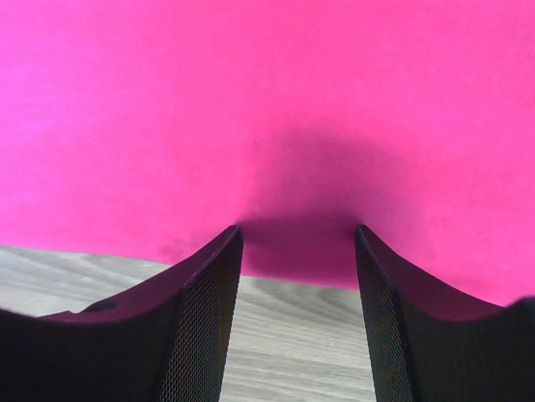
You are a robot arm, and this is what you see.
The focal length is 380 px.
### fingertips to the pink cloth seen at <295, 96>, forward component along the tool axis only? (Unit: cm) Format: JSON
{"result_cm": 3.0}

